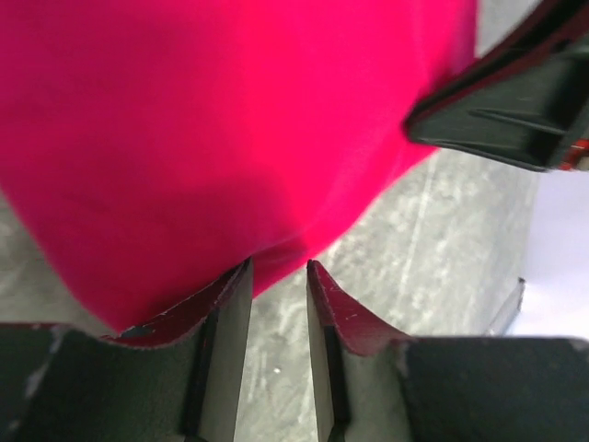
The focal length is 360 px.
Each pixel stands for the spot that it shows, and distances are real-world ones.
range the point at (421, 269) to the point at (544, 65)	19.8 centimeters.
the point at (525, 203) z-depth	56.9 centimeters.
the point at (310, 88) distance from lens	16.0 centimeters.
